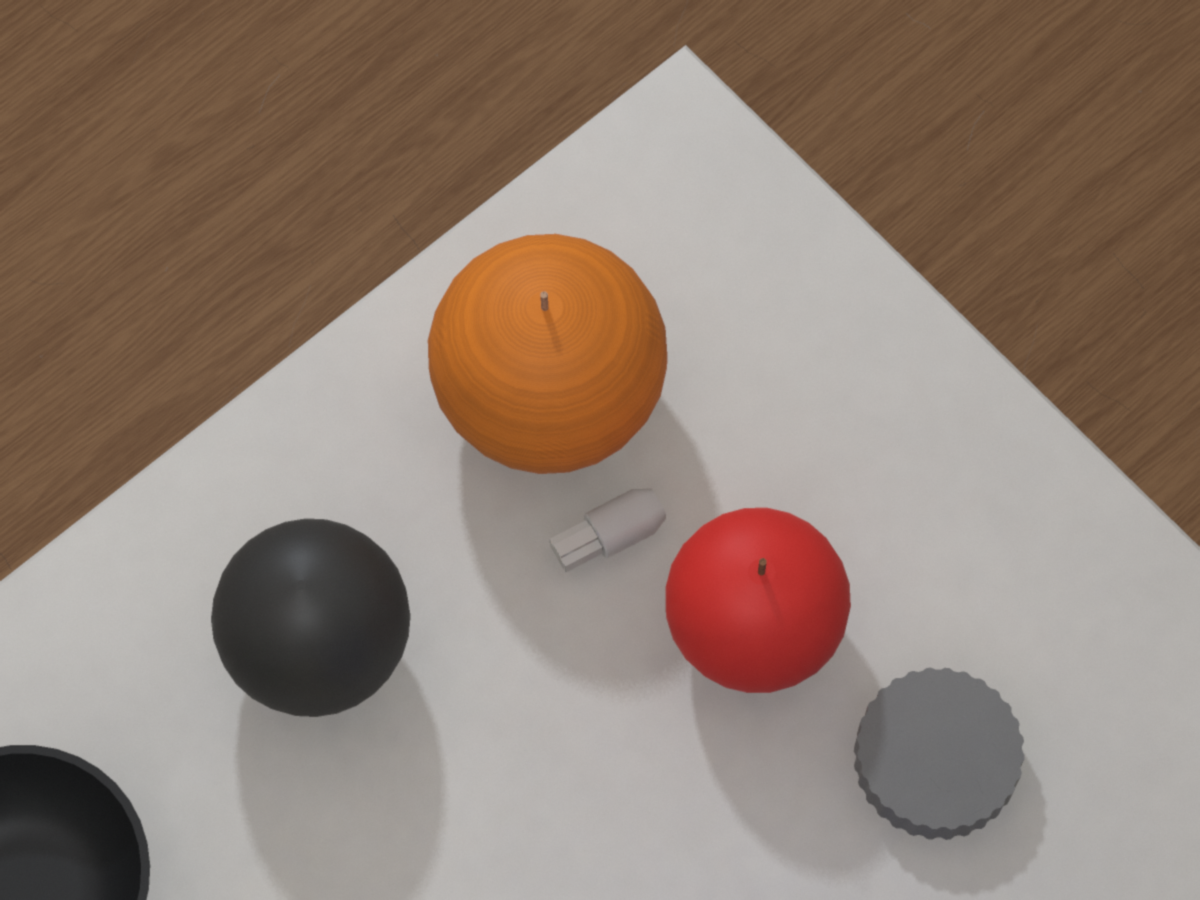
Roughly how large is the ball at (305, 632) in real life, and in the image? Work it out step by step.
Physical span ≈ 6.5 cm
Edge pixels: (279, 711), (342, 524)
Span in pixels = √((342 - 279)² + (711 - 524)²) = 197 px
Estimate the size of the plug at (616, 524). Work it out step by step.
Physical span ≈ 4.1 cm
Edge pixels: (556, 556), (659, 502)
Span in pixels = √((659 - 556)² + (556 - 502)²) = 116 px
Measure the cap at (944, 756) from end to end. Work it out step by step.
Physical span ≈ 5.6 cm
Edge pixels: (863, 716), (1013, 790)
Span in pixels = √((1013 - 863)² + (790 - 716)²) = 167 px
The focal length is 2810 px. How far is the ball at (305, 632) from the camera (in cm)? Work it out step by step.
Depth = focal length × physical span / span in pixels = 2810 × 6.5 / 197 = 92.7 cm
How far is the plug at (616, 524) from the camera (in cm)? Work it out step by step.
Depth = focal length × physical span / span in pixels = 2810 × 4.1 / 116 = 99.3 cm
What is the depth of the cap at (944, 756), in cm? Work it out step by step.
Depth = focal length × physical span / span in pixels = 2810 × 5.6 / 167 = 94.2 cm
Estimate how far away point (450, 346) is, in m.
0.952
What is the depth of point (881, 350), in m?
1.019
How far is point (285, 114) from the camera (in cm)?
189.9
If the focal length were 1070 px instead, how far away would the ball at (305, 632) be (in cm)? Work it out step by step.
Depth = focal length × physical span / span in pixels = 1070 × 6.5 / 197 = 35.3 cm
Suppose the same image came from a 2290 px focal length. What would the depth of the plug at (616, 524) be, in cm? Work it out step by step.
Depth = focal length × physical span / span in pixels = 2290 × 4.1 / 116 = 80.9 cm
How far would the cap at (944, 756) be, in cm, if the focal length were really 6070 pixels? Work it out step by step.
Depth = focal length × physical span / span in pixels = 6070 × 5.6 / 167 = 203.5 cm
